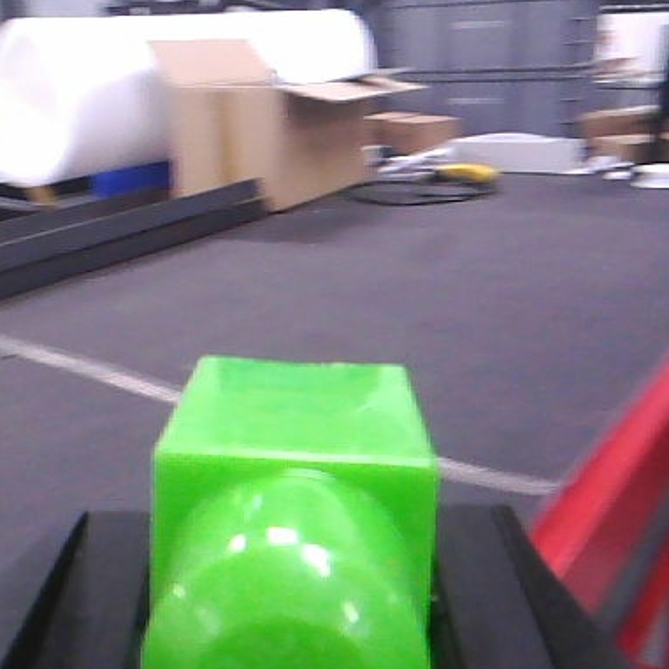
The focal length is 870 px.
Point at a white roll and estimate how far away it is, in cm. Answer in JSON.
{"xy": [76, 88], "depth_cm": 172.9}
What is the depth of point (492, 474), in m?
0.722
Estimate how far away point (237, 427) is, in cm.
10.4
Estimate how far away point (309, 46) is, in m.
2.149
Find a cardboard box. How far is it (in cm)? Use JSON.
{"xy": [244, 127], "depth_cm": 166.6}
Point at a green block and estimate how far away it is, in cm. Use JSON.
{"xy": [287, 655], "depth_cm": 8.6}
